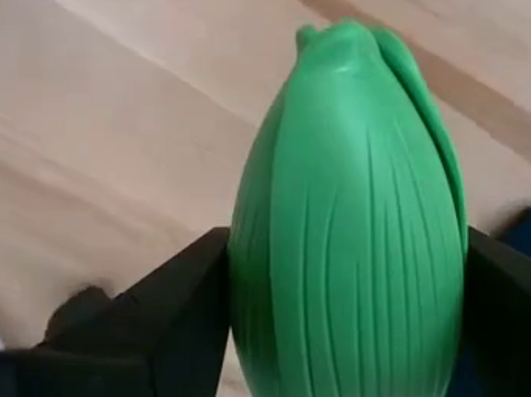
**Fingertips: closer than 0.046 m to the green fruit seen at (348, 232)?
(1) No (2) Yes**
2

